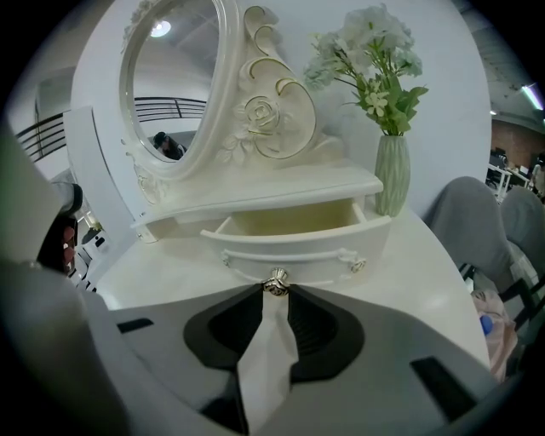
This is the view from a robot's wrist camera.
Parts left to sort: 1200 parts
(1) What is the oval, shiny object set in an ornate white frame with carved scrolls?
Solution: It is a mirror.
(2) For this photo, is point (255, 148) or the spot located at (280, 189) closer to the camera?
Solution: the spot located at (280, 189)
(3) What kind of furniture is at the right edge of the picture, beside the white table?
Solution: It is a grey chair.
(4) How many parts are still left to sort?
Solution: There are 1200 parts left to sort.
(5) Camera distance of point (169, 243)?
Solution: 30.9 centimetres
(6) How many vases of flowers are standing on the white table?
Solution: Just one
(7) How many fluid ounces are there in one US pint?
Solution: There are 16 fluid ounces in one US pint.
